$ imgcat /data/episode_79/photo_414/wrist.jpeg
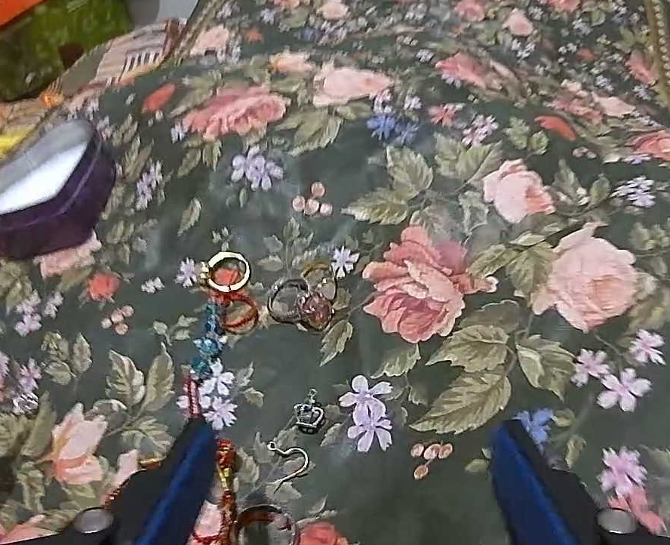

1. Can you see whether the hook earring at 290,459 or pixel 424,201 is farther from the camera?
pixel 424,201
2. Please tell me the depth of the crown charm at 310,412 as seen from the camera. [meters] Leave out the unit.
0.161
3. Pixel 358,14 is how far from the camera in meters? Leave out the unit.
0.563
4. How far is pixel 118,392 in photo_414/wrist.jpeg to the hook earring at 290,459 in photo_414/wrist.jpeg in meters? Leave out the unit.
0.077
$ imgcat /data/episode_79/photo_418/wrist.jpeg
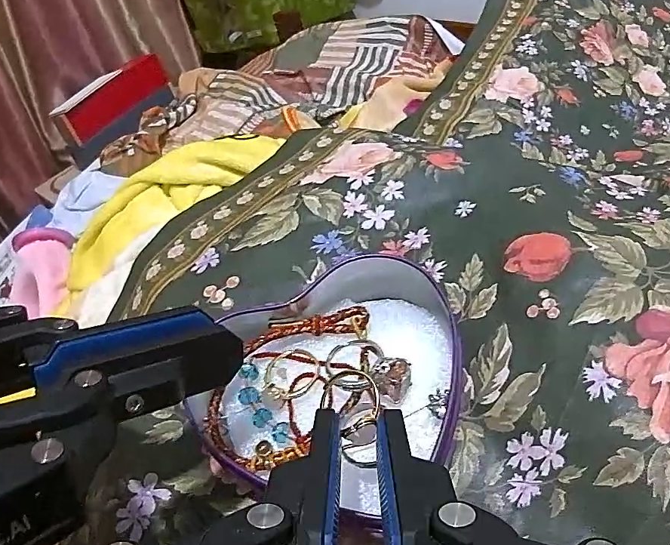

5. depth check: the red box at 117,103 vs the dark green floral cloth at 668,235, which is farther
red box
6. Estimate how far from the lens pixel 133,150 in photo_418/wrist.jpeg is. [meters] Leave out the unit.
0.728
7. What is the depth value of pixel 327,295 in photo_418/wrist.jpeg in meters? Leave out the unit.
0.179
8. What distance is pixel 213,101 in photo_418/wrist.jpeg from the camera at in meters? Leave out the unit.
0.766
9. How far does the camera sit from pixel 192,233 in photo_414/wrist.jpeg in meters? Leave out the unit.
0.225
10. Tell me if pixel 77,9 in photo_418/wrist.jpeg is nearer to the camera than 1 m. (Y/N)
N
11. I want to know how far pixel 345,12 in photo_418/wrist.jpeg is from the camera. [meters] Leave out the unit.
1.509
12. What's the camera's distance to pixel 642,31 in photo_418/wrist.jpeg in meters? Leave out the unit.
0.408
